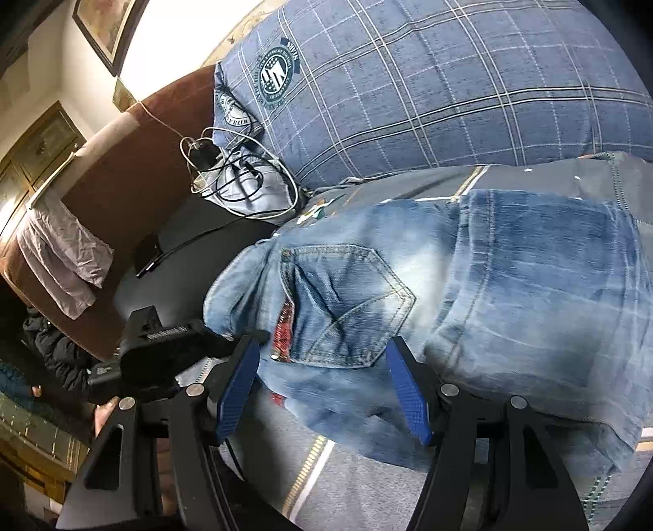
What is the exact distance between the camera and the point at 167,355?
13.3 centimetres

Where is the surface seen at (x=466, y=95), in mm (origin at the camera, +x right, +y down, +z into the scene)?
(215, -270, 261)

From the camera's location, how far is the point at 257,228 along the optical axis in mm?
471

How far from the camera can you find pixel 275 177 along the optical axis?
505 millimetres

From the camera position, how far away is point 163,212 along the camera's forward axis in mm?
542

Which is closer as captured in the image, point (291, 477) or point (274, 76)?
point (291, 477)

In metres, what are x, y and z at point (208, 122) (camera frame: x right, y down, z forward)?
(-0.360, -0.471, 0.614)

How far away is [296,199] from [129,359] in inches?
17.71

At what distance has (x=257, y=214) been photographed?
0.480 m

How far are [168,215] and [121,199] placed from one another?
14.5 cm

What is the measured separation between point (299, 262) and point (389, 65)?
14.03 inches

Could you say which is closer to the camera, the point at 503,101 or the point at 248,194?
the point at 503,101

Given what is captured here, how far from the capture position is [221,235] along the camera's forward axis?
0.450 m

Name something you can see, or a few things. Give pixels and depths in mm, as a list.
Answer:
- blue pillow (428, 93): 294 mm

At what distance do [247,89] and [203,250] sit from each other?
39.6 cm

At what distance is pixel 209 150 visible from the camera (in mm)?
532

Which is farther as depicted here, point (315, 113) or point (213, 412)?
point (315, 113)

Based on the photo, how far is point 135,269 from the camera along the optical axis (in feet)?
1.447
